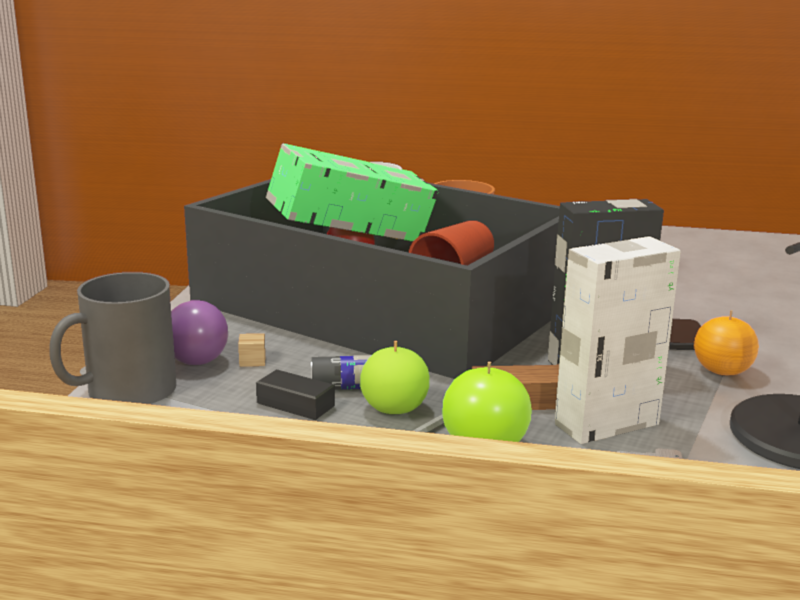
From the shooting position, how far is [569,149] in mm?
3496

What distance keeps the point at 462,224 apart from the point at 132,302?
398mm

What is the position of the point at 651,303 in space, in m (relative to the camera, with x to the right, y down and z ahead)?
(0.220, 0.003, 0.869)

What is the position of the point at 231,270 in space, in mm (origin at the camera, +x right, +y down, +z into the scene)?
(-193, -34, 1140)

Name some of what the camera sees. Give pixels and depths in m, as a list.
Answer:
- block (251, 350): 1.023 m

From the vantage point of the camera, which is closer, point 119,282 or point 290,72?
point 119,282

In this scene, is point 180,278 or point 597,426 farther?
point 180,278

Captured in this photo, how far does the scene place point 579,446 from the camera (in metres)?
0.886

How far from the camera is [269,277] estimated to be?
43.70 inches

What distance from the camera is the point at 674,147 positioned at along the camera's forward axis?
3.464 m

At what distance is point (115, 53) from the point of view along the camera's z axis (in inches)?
137.90

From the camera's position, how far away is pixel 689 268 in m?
1.343

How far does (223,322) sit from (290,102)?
2.609 metres

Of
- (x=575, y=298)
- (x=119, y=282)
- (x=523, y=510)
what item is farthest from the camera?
(x=119, y=282)

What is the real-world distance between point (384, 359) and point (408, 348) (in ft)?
0.389

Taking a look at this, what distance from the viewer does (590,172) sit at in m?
3.519

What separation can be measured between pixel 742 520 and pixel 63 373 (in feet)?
2.150

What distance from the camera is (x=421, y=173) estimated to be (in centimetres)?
357.0
